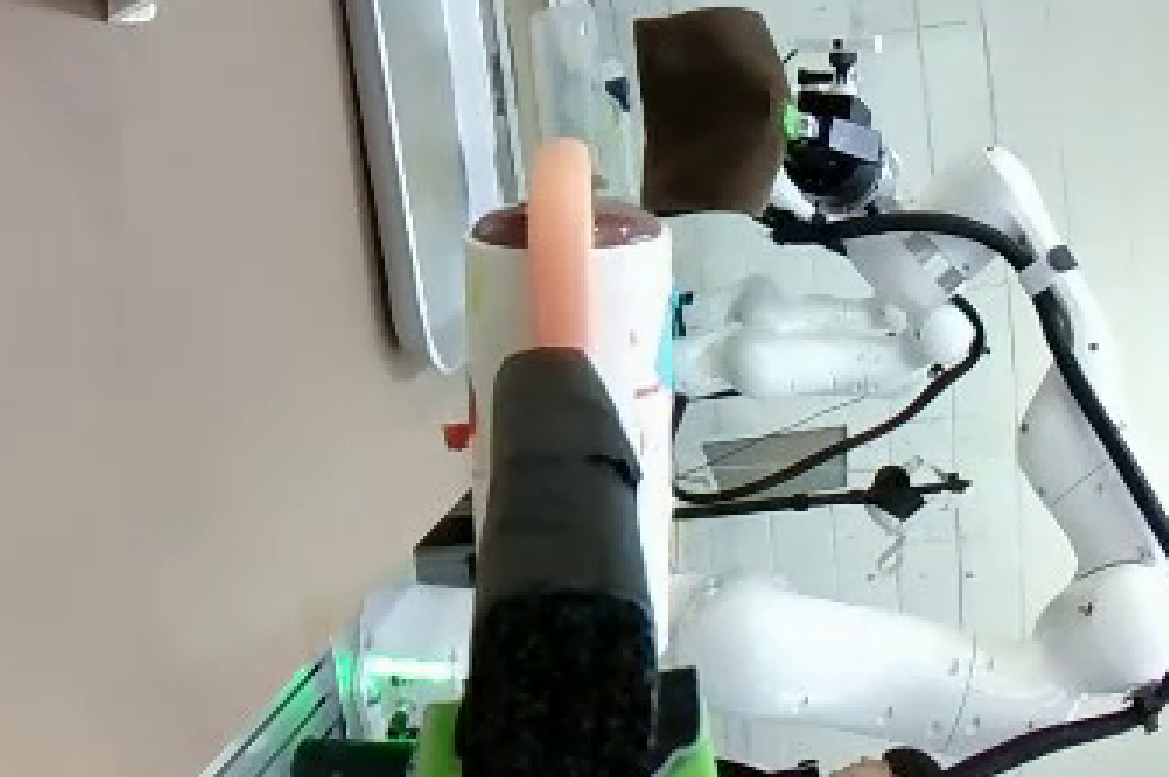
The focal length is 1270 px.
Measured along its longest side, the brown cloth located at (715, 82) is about 155mm.
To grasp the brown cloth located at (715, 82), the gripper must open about 104mm.
